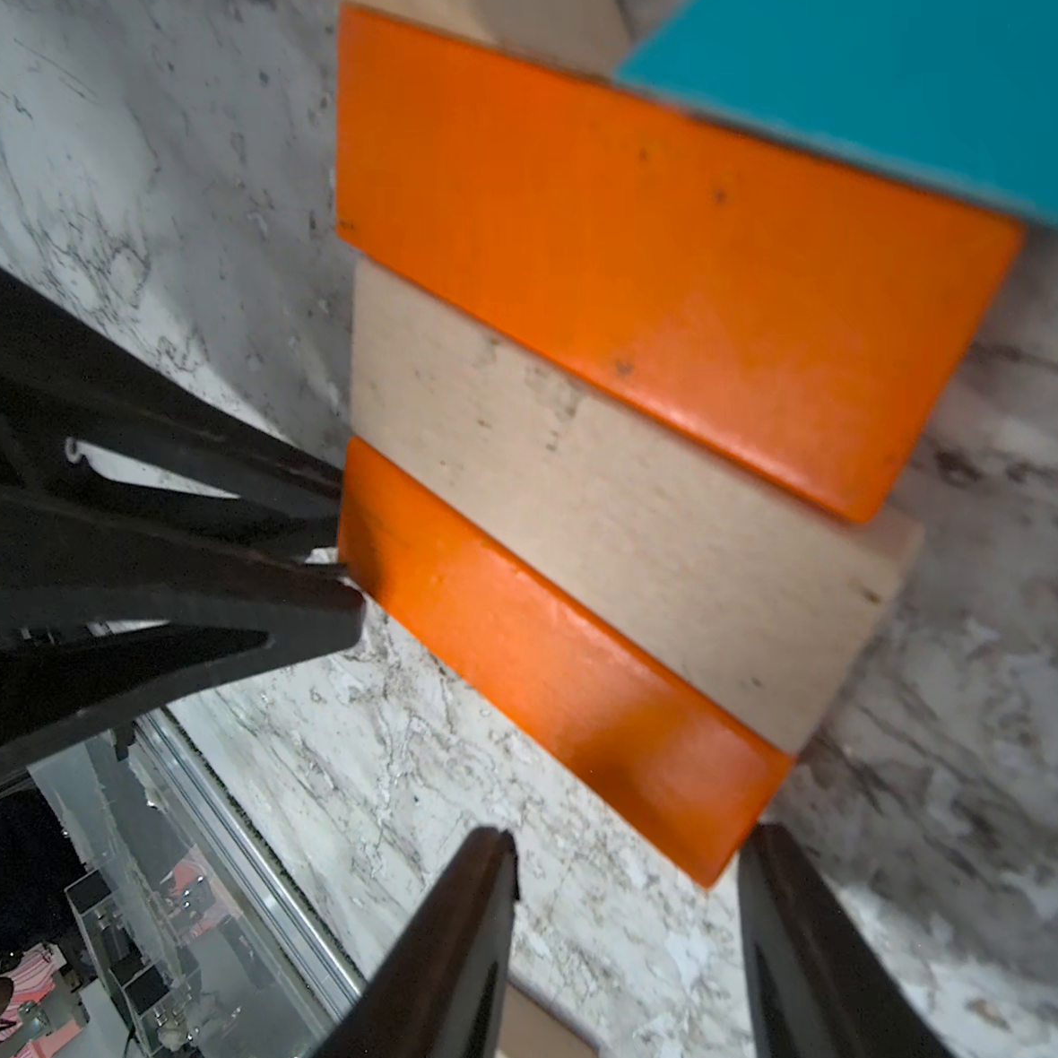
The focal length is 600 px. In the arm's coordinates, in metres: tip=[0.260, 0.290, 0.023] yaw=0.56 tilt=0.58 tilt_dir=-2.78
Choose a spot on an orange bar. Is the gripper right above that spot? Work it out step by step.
Orange bar: at (649, 744)
Going straight down, the gripper lands at: (668, 789)
Error right in the picture: about 0.008 m (measured in the arm's xy plane; from this camera angle, the point appears left of the landing spot)
Error up in the picture: about 0.027 m
Picture right, in the arm's axes = (cos(yaw), sin(yaw)) = (cos(0.56), sin(0.56)) = (0.847, 0.531)
Picture up, in the arm's axes = (-sin(yaw), cos(yaw)) = (-0.531, 0.847)
Move = error right * picture right + error up * picture up = 0.008 * (0.847, 0.531) + 0.027 * (-0.531, 0.847) = (-0.008, 0.027) m
New position = tip + move = (0.260, 0.290) + (-0.008, 0.027) = (0.252, 0.317) m
Distance to move = sqrt((-0.008)^2 + 0.027^2) = 0.028 m
Lined up (within 0.02 m)? 0.028 >= 0.02, so no
